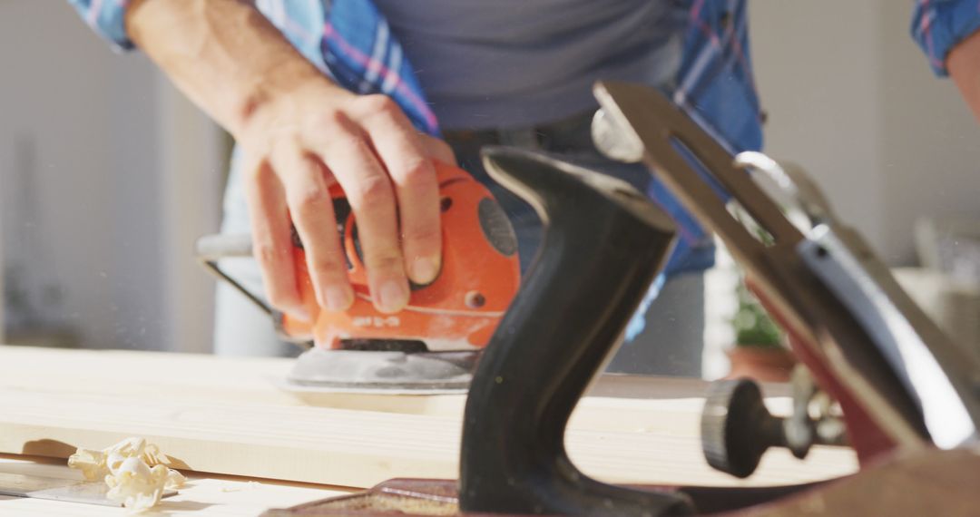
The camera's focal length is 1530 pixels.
gripper opening for the black plastic part @ (738, 427) ... 31 mm
direct distance the black plastic part @ (738, 427)–the orange power sander @ (426, 316) ... 299 mm
lens-to-orange power sander distance ... 755 mm
the orange power sander width estimate ... 109 mm
